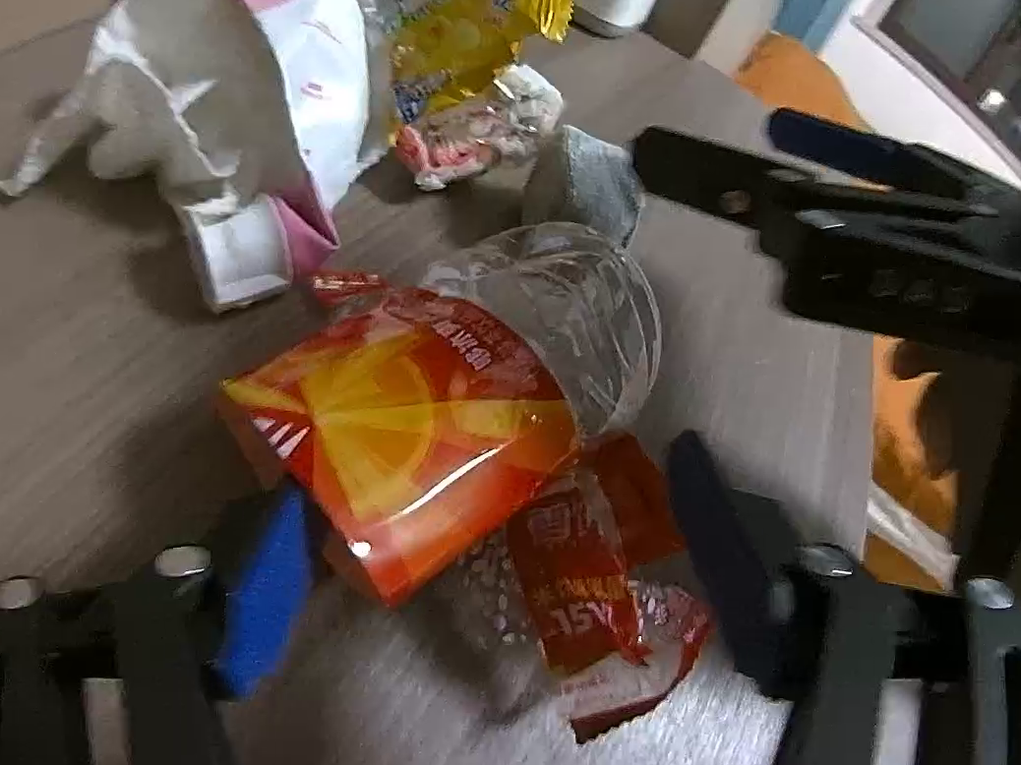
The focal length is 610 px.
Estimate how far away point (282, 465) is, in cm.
10.0
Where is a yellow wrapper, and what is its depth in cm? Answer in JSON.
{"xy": [487, 23], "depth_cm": 18.7}
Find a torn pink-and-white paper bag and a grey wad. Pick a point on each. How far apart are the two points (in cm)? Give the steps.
Torn pink-and-white paper bag: pixel (261, 91), depth ≈ 16.3 cm
Grey wad: pixel (585, 190), depth ≈ 20.9 cm
Gap in the image plane ≈ 10.4 cm
Depth gap = 20.9 - 16.3 = 4.6 cm
Straight-line distance = sqrt(gap in the image plane^2 + depth gap^2) = sqrt(10.4^2 + 4.6^2) = 11.4 cm
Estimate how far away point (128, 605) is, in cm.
6.2
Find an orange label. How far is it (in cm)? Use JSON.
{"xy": [438, 416], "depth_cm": 11.2}
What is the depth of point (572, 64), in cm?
39.4
